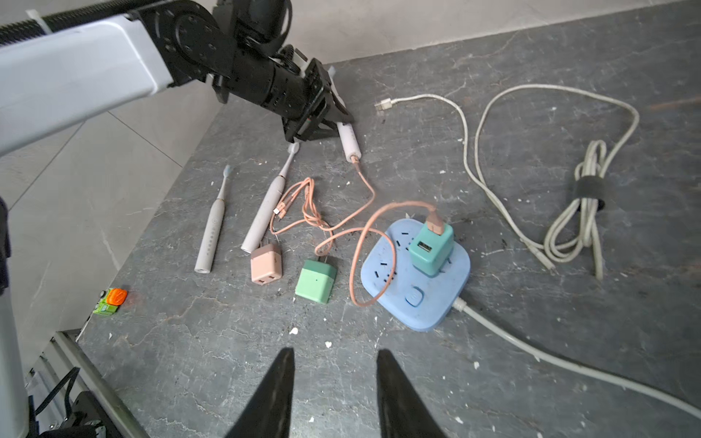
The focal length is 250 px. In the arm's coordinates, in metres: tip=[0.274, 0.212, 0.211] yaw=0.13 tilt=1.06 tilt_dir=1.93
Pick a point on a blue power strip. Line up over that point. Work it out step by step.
Blue power strip: pixel (417, 303)
Going straight down, the gripper lands at: (411, 373)
Gap right in the picture ~ 0.019 m
Gap up in the picture ~ 0.056 m
Picture right, in the arm's axes = (cos(yaw), sin(yaw)) = (cos(0.13), sin(0.13)) = (0.992, 0.130)
Picture up, in the arm's axes = (-sin(yaw), cos(yaw)) = (-0.130, 0.992)
Move = gap right * picture right + gap up * picture up = 0.019 * (0.992, 0.130) + 0.056 * (-0.130, 0.992) = (0.012, 0.058) m
New position = tip + move = (0.274, 0.212) + (0.012, 0.058) = (0.286, 0.270) m
Distance to move = sqrt(0.012**2 + 0.058**2) = 0.059 m
Lined up already (within 0.02 m)? 0.059 >= 0.02, so no
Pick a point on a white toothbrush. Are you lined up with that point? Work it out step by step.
White toothbrush: pixel (348, 140)
Going straight down, the gripper lands at: (411, 373)
Gap right in the picture ~ -0.051 m
Gap up in the picture ~ 0.304 m
Picture right, in the arm's axes = (cos(yaw), sin(yaw)) = (cos(0.13), sin(0.13)) = (0.992, 0.130)
Picture up, in the arm's axes = (-sin(yaw), cos(yaw)) = (-0.130, 0.992)
Move = gap right * picture right + gap up * picture up = -0.051 * (0.992, 0.130) + 0.304 * (-0.130, 0.992) = (-0.090, 0.295) m
New position = tip + move = (0.274, 0.212) + (-0.090, 0.295) = (0.184, 0.507) m
Distance to move = sqrt((-0.090)**2 + 0.295**2) = 0.308 m
Lined up (within 0.02 m)? 0.308 >= 0.02, so no
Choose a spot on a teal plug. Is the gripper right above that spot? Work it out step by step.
Teal plug: pixel (430, 246)
Going straight down, the gripper lands at: (411, 373)
Gap right in the picture ~ 0.041 m
Gap up in the picture ~ 0.090 m
Picture right, in the arm's axes = (cos(yaw), sin(yaw)) = (cos(0.13), sin(0.13)) = (0.992, 0.130)
Picture up, in the arm's axes = (-sin(yaw), cos(yaw)) = (-0.130, 0.992)
Move = gap right * picture right + gap up * picture up = 0.041 * (0.992, 0.130) + 0.090 * (-0.130, 0.992) = (0.029, 0.095) m
New position = tip + move = (0.274, 0.212) + (0.029, 0.095) = (0.303, 0.307) m
Distance to move = sqrt(0.029**2 + 0.095**2) = 0.099 m
Lined up (within 0.02 m)? 0.099 >= 0.02, so no
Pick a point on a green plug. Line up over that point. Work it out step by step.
Green plug: pixel (316, 280)
Going straight down, the gripper lands at: (411, 373)
Gap right in the picture ~ -0.098 m
Gap up in the picture ~ 0.092 m
Picture right, in the arm's axes = (cos(yaw), sin(yaw)) = (cos(0.13), sin(0.13)) = (0.992, 0.130)
Picture up, in the arm's axes = (-sin(yaw), cos(yaw)) = (-0.130, 0.992)
Move = gap right * picture right + gap up * picture up = -0.098 * (0.992, 0.130) + 0.092 * (-0.130, 0.992) = (-0.109, 0.079) m
New position = tip + move = (0.274, 0.212) + (-0.109, 0.079) = (0.165, 0.291) m
Distance to move = sqrt((-0.109)**2 + 0.079**2) = 0.135 m
Lined up already (within 0.02 m)? 0.135 >= 0.02, so no
